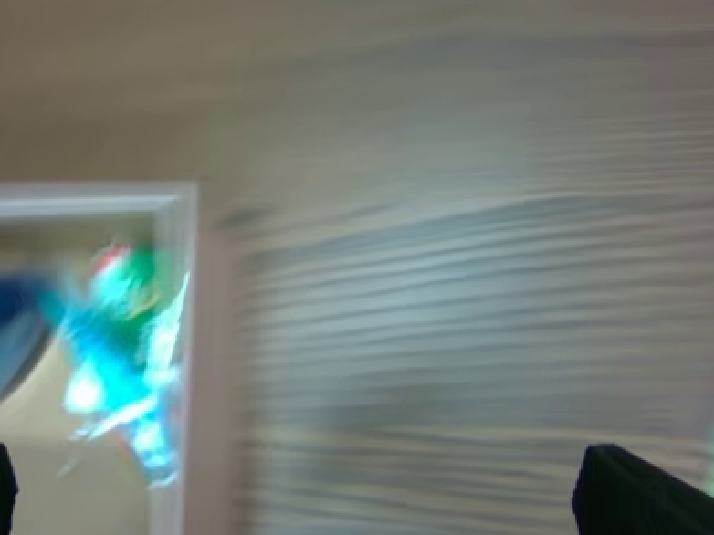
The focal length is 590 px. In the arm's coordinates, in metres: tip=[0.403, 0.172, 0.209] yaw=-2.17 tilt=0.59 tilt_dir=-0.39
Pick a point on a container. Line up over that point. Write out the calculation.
Container: at (105, 528)
Spot straight below the gripper: (345, 391)
Gap right in the image ≈ -0.132 m
Gap up in the image ≈ -0.077 m
Image right, in the arm's axes = (cos(yaw), sin(yaw)) = (cos(-2.17), sin(-2.17)) = (-0.564, -0.826)
Image up, in the arm's axes = (-sin(yaw), cos(yaw)) = (0.826, -0.564)
Move = gap right · image right + gap up · image up = -0.132 · (-0.564, -0.826) + (-0.077) · (0.826, -0.564) = (0.011, 0.152) m
Target = tip + move = (0.403, 0.172) + (0.011, 0.152) = (0.414, 0.324) m
Length of the move = √(0.011² + 0.152²) = 0.152 m
Lined up to begin with (within 0.02 m)? 0.152 ≥ 0.02, so no
